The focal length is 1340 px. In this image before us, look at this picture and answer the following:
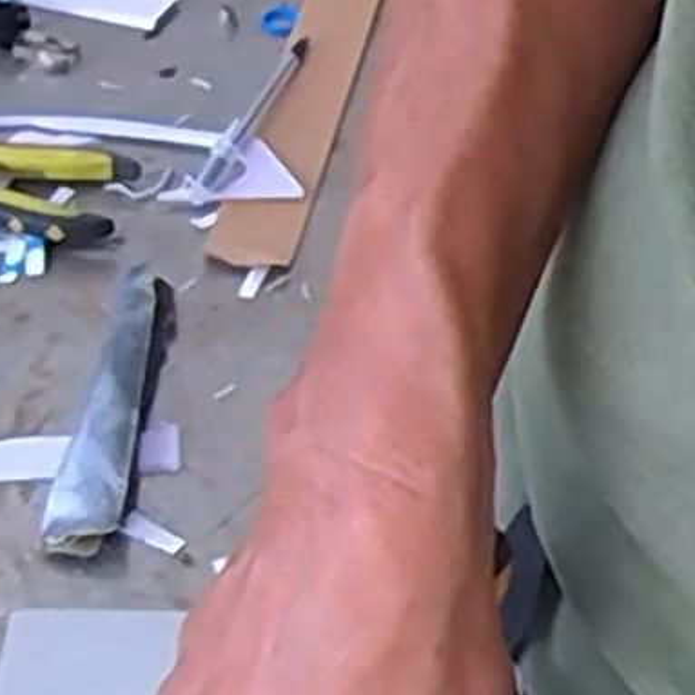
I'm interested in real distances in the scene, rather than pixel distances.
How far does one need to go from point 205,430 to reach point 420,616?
0.245m

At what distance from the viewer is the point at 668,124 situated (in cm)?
26.7

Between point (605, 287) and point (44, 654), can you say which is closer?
point (605, 287)

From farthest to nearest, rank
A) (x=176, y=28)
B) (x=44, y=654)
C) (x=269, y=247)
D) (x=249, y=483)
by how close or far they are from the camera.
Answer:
(x=176, y=28) → (x=269, y=247) → (x=249, y=483) → (x=44, y=654)

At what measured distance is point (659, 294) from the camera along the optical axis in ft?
0.891

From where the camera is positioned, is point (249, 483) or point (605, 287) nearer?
point (605, 287)

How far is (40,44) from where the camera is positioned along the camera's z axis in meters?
0.697

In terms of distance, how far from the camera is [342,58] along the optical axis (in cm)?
69.0

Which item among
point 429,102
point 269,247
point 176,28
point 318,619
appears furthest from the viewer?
point 176,28

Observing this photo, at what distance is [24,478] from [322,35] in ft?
1.061

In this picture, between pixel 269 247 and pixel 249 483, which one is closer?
pixel 249 483

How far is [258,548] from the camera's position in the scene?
0.936 feet

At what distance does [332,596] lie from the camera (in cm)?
27.0

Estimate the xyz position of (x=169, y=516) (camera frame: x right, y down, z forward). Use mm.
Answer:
(-63, 60, 474)

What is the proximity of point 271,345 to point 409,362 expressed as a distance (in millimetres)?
267

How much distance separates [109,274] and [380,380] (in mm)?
318

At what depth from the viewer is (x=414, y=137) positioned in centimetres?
30.1

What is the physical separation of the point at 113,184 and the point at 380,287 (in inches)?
13.56

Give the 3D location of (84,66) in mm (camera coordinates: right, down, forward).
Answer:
(-135, -144, 689)

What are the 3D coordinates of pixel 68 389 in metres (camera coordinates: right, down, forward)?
(-0.108, 0.016, 0.514)

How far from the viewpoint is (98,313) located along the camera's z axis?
549 mm

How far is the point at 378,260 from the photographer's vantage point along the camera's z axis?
0.962ft

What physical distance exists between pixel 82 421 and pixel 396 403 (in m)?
0.243
